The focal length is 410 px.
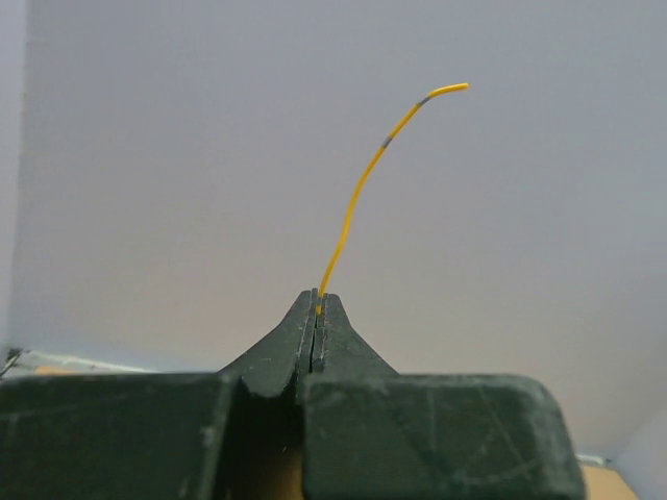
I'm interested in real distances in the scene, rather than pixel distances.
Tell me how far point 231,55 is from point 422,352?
0.530 metres

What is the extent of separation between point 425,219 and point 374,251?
87 millimetres

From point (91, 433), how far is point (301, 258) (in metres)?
0.560

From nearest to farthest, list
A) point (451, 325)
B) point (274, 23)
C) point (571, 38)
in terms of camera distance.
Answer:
1. point (274, 23)
2. point (571, 38)
3. point (451, 325)

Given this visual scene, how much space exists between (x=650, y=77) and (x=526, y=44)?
180 millimetres

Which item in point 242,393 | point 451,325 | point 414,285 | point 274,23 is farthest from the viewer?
point 451,325

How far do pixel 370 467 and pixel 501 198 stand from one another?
1.994 ft

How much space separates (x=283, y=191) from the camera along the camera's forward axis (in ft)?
1.779

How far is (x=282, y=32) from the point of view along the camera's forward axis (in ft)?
1.501

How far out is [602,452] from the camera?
0.882 meters

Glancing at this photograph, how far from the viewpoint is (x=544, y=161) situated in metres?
0.562

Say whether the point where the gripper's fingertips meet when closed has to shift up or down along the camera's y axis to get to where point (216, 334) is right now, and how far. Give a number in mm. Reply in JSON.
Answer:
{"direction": "down", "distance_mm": 106}

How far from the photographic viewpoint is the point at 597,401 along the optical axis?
0.805 meters

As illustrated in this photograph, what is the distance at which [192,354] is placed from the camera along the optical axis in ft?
2.109

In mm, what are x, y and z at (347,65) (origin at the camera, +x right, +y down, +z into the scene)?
(13, -226, 480)

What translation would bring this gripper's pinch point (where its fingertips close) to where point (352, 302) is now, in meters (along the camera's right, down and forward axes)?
(0.031, 0.056, 0.486)

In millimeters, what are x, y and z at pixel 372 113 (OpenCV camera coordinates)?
(45, -179, 509)

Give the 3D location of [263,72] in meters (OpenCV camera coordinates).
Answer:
(-0.086, -0.215, 0.474)

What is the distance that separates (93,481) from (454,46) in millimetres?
549

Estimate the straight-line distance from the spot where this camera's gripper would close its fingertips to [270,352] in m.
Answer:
0.060

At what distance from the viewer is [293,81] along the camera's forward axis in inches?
18.99

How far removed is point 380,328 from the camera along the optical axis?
66.4cm

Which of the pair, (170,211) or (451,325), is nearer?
(170,211)

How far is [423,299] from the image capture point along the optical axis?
0.647 metres

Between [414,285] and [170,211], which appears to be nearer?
[170,211]

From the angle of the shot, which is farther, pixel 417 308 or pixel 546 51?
pixel 417 308

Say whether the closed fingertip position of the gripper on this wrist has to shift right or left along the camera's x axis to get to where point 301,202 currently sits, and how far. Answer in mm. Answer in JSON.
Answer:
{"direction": "left", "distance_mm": 41}
